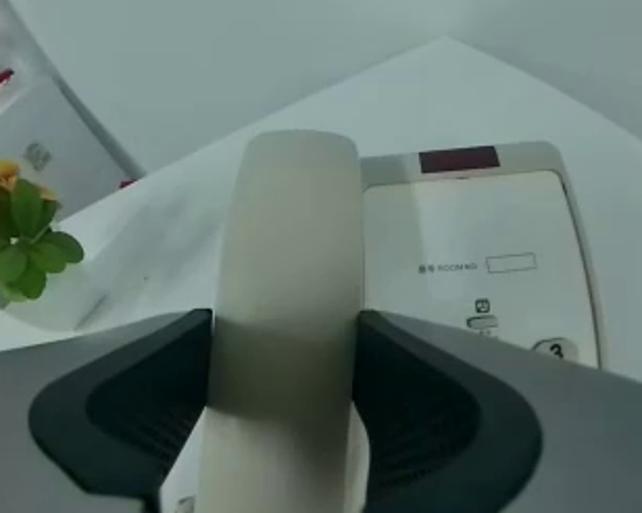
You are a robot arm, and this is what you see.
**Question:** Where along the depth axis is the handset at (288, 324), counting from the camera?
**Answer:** approx. 10.1 centimetres

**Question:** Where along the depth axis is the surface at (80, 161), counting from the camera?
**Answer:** approx. 63.6 centimetres

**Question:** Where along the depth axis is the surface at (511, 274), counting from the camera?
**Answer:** approx. 13.1 centimetres

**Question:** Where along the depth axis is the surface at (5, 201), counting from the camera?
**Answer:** approx. 13.5 centimetres

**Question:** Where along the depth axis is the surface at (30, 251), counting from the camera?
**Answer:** approx. 15.3 centimetres

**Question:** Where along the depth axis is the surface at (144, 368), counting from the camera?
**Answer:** approx. 6.8 centimetres

